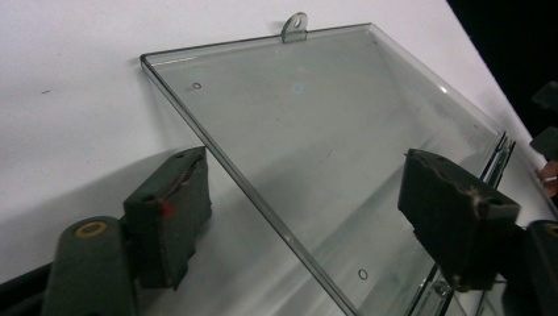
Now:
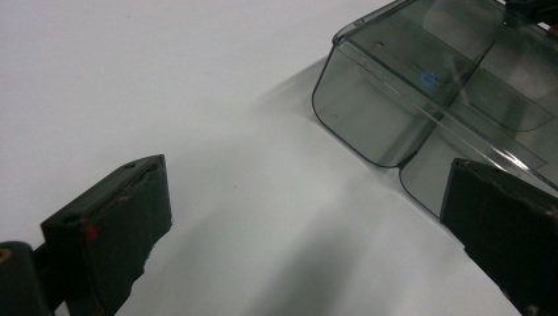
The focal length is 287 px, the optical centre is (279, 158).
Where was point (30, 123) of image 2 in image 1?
out of view
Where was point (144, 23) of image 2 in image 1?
[77, 109]
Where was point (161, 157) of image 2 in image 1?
on the gripper
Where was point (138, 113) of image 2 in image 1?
out of view
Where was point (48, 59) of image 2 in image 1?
out of view
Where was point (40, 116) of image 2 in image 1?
out of view
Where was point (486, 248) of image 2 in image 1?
on the gripper
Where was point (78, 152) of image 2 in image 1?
out of view
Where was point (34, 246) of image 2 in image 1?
on the gripper
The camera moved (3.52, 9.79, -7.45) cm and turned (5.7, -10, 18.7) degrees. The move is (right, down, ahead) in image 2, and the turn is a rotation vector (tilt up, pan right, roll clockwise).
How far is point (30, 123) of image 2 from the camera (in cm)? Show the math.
Match in image 1: out of view, so can't triangulate
Depth ≈ 12.3 cm
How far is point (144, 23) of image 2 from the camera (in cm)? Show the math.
Match in image 1: (77, 109)
Lens distortion: small
Corrected for the turn = (77, 109) rotated by (-5.7, 10, -18.7) degrees = (144, 194)
Disparity in y = 194 - 23 = 171 px
Pixels from centre = 194 - 158 = 36 px
Depth = (focal length × move down - pixels from centre × move ahead) / disparity = (287 × 9.79 - 36 × (-7.45)) / 171 = (2809.73 - (-268.2)) / 171 = 3077.93 / 171 = 18.0 cm
